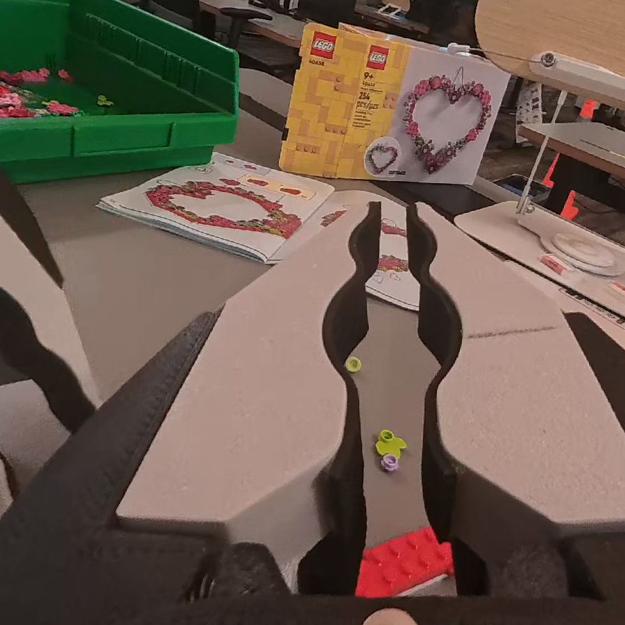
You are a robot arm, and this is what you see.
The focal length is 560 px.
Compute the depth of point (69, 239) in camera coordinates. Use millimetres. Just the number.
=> 373
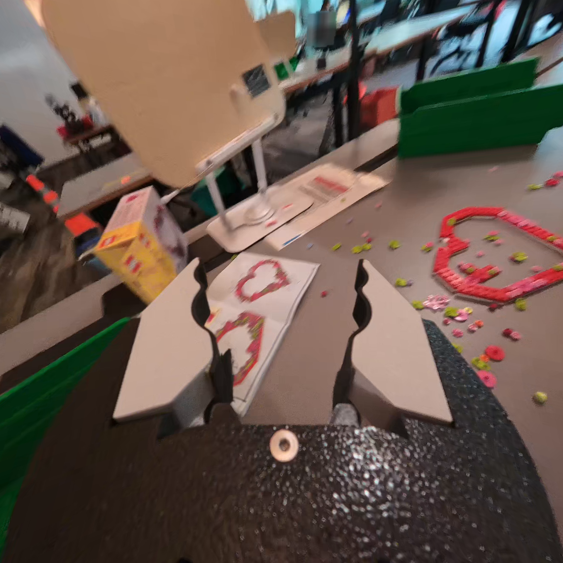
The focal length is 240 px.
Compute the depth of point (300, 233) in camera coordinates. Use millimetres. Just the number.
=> 475
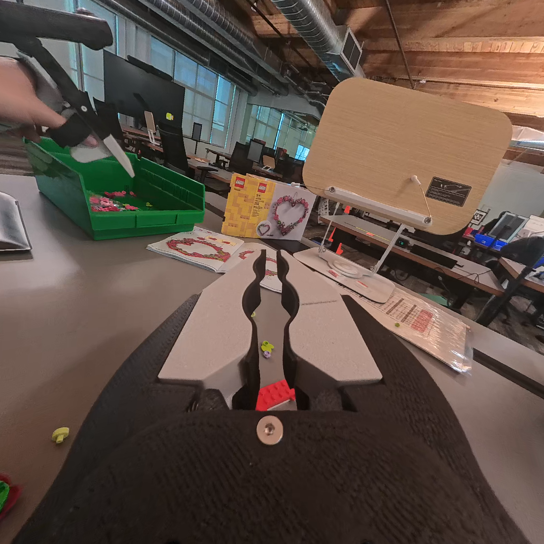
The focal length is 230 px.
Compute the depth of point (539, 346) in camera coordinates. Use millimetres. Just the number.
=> 2419
